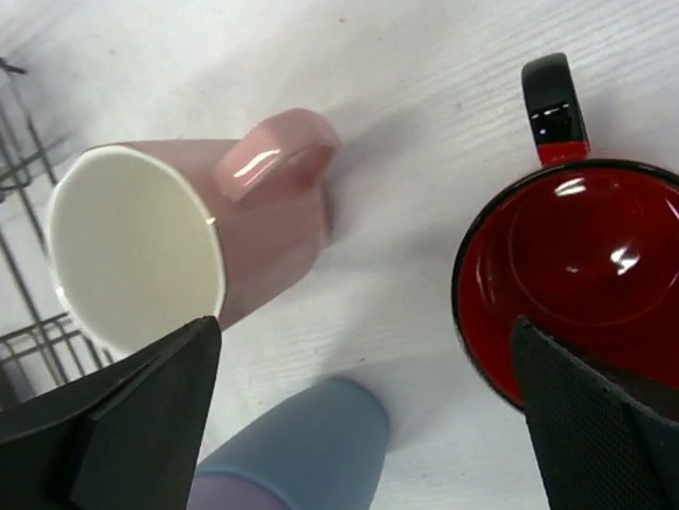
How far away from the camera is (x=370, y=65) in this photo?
0.828 feet

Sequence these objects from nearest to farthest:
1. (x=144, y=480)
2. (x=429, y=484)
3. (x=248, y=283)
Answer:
(x=144, y=480) < (x=248, y=283) < (x=429, y=484)

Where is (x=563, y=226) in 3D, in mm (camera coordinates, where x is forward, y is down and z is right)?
(226, -12, 96)

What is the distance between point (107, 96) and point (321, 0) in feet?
0.48

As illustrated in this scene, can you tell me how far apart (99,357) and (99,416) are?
32.5cm

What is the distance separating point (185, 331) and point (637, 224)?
0.18 meters

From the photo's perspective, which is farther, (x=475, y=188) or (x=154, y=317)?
(x=475, y=188)

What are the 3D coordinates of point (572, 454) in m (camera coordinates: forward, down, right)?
(0.107, 0.040, 0.047)

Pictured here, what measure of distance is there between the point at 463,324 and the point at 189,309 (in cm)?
10.9

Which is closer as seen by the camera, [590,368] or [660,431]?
[660,431]

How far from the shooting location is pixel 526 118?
0.23 meters

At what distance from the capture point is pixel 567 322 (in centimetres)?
23.1

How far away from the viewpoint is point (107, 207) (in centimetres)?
21.1

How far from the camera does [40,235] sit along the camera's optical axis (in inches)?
14.71

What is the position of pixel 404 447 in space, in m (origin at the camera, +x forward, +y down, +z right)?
(0.297, 0.106, 0.036)

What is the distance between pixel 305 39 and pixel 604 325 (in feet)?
0.63

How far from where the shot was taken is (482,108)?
0.776 ft

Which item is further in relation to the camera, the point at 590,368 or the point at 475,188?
the point at 475,188

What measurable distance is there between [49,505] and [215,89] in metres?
0.25

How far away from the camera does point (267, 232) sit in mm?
199

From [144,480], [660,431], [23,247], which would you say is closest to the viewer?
[660,431]

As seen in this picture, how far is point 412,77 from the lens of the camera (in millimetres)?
246

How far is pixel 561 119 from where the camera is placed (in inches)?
6.21
